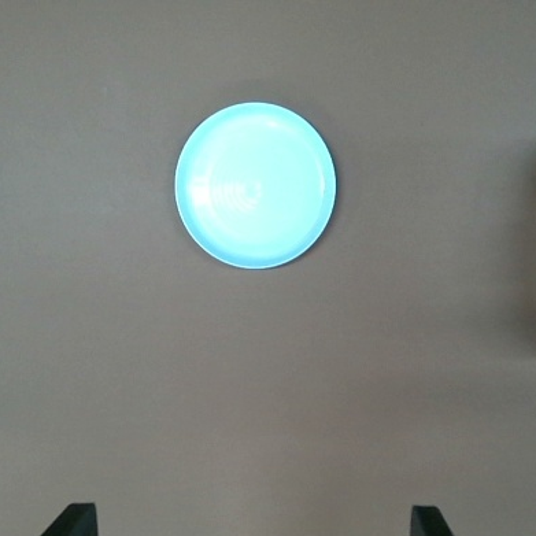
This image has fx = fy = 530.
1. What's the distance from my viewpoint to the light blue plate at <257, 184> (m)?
0.626 meters
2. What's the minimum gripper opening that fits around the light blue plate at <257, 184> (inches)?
7.4 inches
